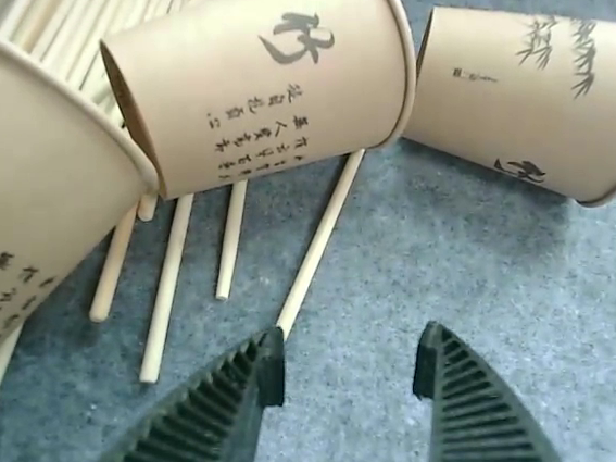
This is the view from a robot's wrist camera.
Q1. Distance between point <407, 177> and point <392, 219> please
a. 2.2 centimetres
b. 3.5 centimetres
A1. a

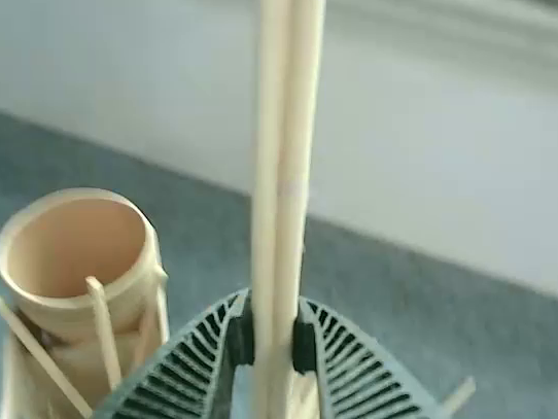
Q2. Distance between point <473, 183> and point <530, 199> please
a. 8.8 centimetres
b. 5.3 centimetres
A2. b

